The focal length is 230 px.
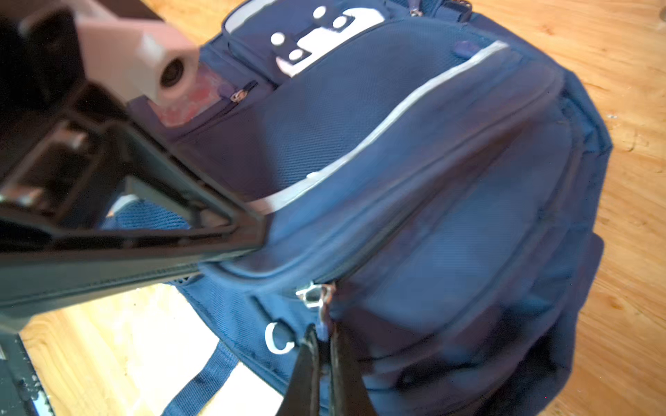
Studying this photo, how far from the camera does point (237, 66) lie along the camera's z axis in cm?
23.5

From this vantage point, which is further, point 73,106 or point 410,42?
point 410,42

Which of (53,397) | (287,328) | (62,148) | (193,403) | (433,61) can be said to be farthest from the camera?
(53,397)

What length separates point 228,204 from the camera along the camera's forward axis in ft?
0.332

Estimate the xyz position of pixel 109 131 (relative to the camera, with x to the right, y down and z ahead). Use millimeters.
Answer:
(-75, -23, 81)

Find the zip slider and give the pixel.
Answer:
[312, 295]

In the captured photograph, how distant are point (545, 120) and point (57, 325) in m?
0.474

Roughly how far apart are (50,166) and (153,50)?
81mm

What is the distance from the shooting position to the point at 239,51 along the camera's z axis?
0.795 ft

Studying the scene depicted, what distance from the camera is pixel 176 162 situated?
0.095 meters

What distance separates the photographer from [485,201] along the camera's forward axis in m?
0.110

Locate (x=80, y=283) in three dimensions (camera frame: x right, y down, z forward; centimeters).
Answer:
(-7.5, 2.4, 7.1)

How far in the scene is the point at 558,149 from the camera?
0.127 meters

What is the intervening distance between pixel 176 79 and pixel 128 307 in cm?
23.9

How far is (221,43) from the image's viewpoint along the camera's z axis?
0.836 ft

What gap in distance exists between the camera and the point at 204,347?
0.726 ft

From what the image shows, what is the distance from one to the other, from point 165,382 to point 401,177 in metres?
0.274

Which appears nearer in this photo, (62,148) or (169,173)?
(62,148)
